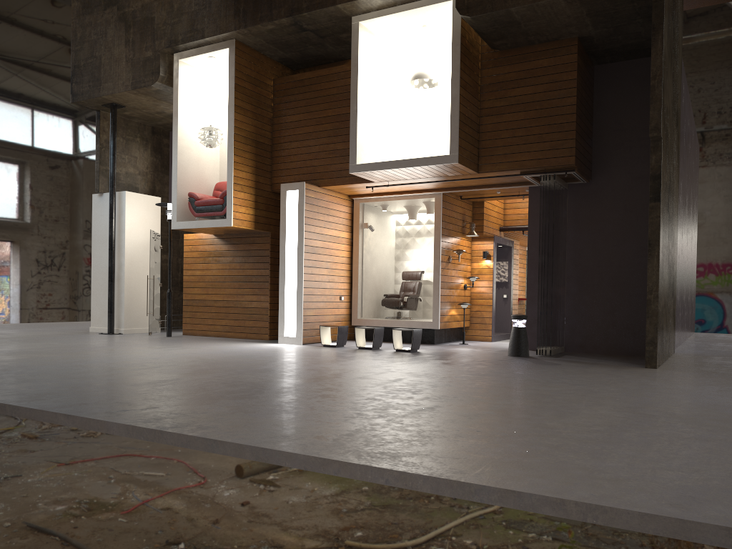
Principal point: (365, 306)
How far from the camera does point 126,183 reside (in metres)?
15.1

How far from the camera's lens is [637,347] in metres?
10.8

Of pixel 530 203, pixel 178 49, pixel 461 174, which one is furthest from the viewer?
pixel 178 49

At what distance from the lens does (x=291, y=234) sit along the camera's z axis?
1211 centimetres

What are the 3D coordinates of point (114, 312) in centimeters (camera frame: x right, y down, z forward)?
(-562, 13, 1411)

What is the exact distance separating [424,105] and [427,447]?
945cm

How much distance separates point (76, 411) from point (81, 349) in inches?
225

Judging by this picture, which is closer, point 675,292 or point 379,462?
point 379,462

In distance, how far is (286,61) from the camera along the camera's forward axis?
13011mm

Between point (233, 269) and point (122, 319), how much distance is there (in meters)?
2.96

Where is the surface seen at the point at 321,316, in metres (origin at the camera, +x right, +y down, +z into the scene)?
(-0.88, 0.20, 12.54)

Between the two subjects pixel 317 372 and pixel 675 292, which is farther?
pixel 675 292

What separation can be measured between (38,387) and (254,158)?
24.2 ft

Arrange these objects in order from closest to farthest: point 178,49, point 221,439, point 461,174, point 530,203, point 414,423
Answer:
point 221,439 → point 414,423 → point 461,174 → point 530,203 → point 178,49

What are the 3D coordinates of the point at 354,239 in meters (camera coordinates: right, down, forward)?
(-0.25, -1.41, 13.45)

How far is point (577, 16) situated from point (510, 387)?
231 inches

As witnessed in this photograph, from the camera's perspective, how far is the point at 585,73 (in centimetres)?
1047

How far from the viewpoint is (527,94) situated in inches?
408

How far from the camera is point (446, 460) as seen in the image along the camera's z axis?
3652mm

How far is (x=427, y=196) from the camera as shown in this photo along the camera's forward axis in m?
12.6

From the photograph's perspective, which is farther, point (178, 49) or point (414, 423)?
point (178, 49)

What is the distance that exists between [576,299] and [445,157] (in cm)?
359

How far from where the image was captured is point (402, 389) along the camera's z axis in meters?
6.39
